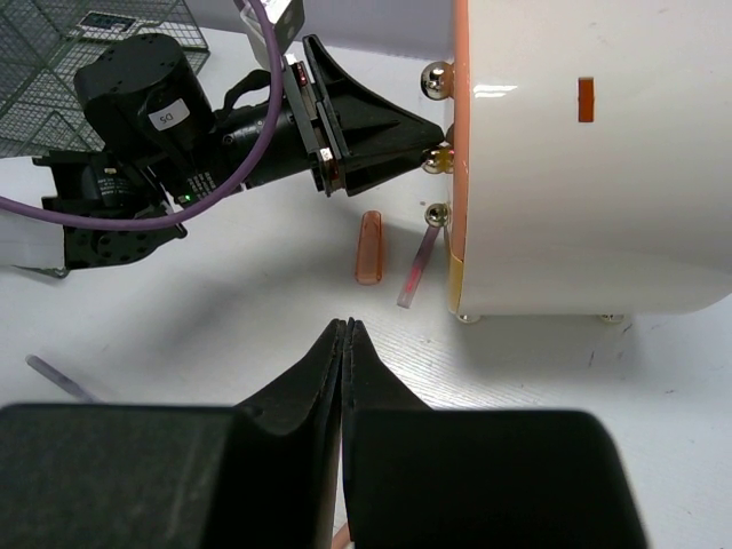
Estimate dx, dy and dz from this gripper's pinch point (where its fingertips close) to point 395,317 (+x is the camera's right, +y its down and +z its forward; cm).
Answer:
(3.4, 1.9, 29.0)

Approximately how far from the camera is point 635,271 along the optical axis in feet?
0.839

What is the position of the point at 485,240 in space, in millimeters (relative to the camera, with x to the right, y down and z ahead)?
(66, -23, 250)

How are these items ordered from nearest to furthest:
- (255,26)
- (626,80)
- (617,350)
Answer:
(626,80) < (255,26) < (617,350)

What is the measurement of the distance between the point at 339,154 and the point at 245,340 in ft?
0.754

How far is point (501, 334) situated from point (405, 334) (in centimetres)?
8.9

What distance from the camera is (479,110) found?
0.737 feet

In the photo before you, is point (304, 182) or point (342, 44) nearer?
point (304, 182)

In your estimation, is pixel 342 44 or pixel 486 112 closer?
pixel 486 112

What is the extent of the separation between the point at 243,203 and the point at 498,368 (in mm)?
344

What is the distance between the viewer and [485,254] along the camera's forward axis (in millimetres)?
257

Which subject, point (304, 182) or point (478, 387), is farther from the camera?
point (304, 182)

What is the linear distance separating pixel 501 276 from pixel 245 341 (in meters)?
0.281

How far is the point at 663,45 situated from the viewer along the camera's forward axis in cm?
21.4

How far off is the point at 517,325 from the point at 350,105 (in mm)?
245

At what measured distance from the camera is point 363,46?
0.636 meters

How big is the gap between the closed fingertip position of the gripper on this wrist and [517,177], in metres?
0.134

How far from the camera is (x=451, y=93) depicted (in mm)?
277

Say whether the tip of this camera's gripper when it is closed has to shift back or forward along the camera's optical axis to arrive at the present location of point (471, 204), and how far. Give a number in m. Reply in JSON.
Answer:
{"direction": "forward", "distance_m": 0.087}

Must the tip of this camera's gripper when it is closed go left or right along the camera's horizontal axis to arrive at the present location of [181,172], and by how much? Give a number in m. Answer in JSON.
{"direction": "left", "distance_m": 0.125}

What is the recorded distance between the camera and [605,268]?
0.257 m

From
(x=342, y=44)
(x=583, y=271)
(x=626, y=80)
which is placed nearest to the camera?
(x=626, y=80)

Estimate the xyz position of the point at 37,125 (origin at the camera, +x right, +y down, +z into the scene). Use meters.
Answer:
(-0.494, -0.234, 0.665)

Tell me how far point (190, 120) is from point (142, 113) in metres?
0.030

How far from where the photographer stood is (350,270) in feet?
1.547

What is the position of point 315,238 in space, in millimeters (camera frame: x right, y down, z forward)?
(-57, -47, 496)

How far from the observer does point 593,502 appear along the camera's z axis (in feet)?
0.098
